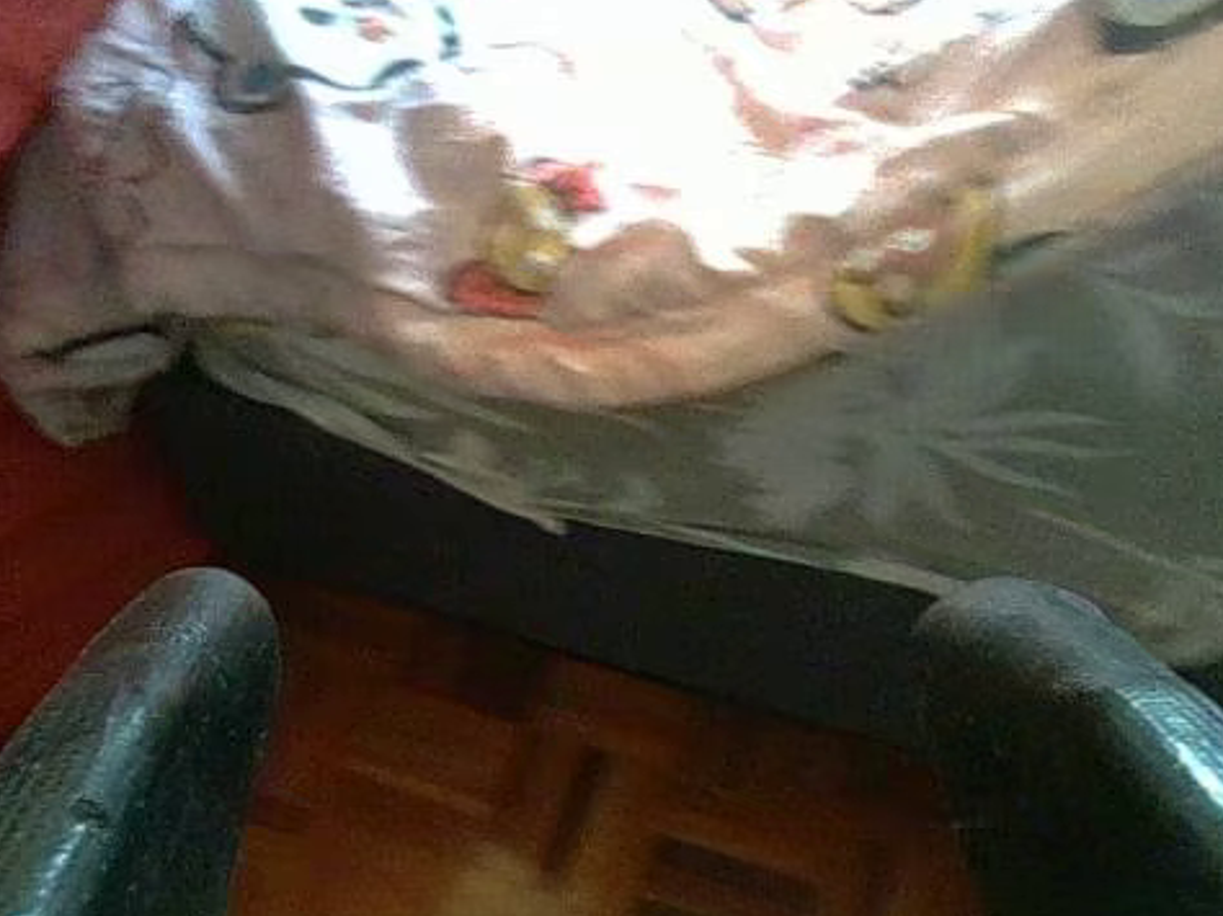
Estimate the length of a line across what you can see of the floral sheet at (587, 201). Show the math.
Physical size ≈ 62.3 cm
Opposite edges: (16, 201), (1133, 201)
Apparent size = 1133 - 16 = 1117 px
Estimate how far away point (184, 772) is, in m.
0.074
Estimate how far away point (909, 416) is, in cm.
52.6
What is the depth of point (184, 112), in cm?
57.2
